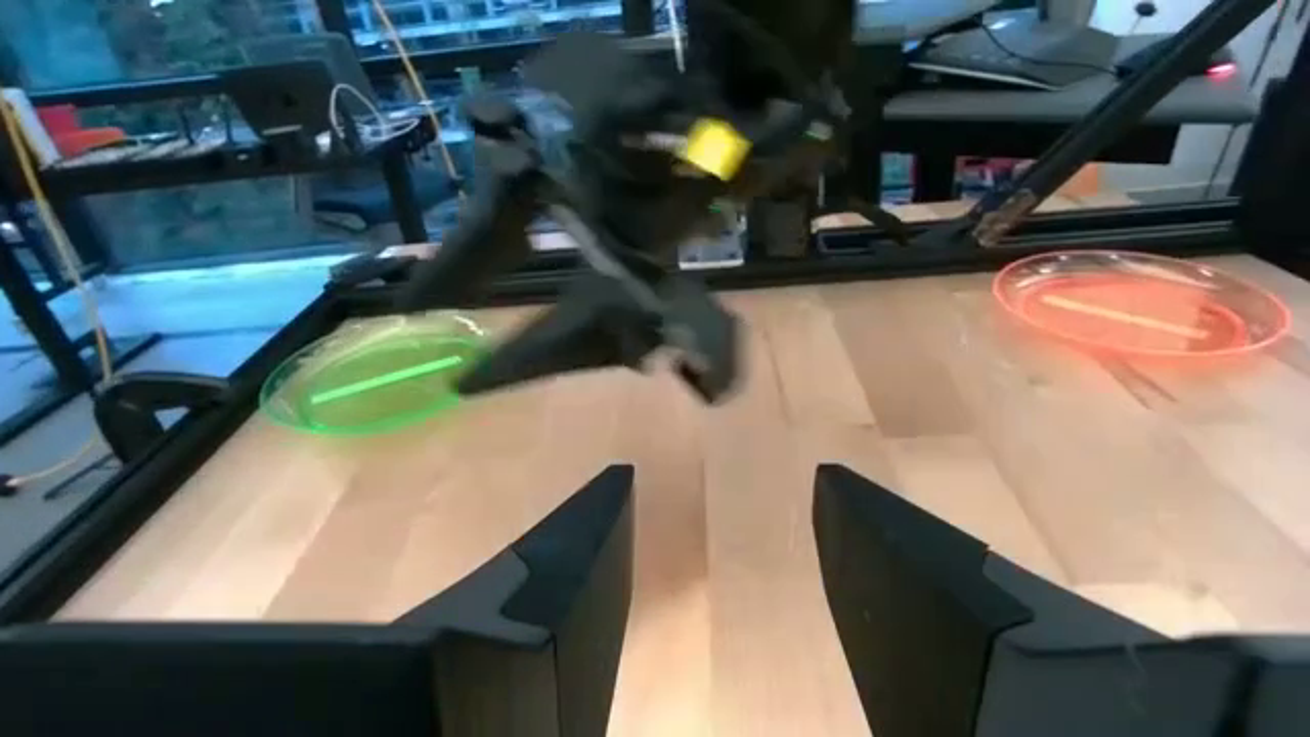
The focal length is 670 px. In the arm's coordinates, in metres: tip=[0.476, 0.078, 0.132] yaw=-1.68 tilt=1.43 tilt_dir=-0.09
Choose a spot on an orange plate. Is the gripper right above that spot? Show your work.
Orange plate: pixel (1143, 308)
Where the gripper would land: below the image
Offset right in the image ≈ 0.293 m
Offset up in the image ≈ 0.314 m
Image right, in the arm's axes = (cos(yaw), sin(yaw)) = (cos(-1.68), sin(-1.68)) = (-0.109, -0.994)
Image up, in the arm's axes = (-sin(yaw), cos(yaw)) = (0.994, -0.109)
Move = offset right * image right + offset up * image up = 0.293 * (-0.109, -0.994) + 0.314 * (0.994, -0.109) = (0.280, -0.325) m
Goal = tip + move = (0.476, 0.078) + (0.280, -0.325) = (0.756, -0.247) m
Length of the move = sqrt(0.280^2 + (-0.325)^2) = 0.429 m
Lined up (within 0.02 m)? 0.429 >= 0.02, so no
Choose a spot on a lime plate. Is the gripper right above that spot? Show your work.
Lime plate: pixel (379, 379)
Where the gripper would land: below the image
Offset right in the image ≈ -0.213 m
Offset up in the image ≈ 0.301 m
Image right, in the arm's axes = (cos(yaw), sin(yaw)) = (cos(-1.68), sin(-1.68)) = (-0.109, -0.994)
Image up, in the arm's axes = (-sin(yaw), cos(yaw)) = (0.994, -0.109)
Move = offset right * image right + offset up * image up = -0.213 * (-0.109, -0.994) + 0.301 * (0.994, -0.109) = (0.322, 0.179) m
Goal = tip + move = (0.476, 0.078) + (0.322, 0.179) = (0.798, 0.257) m
Length of the move = sqrt(0.322^2 + 0.179^2) = 0.368 m
Lined up (within 0.02 m)? 0.368 >= 0.02, so no
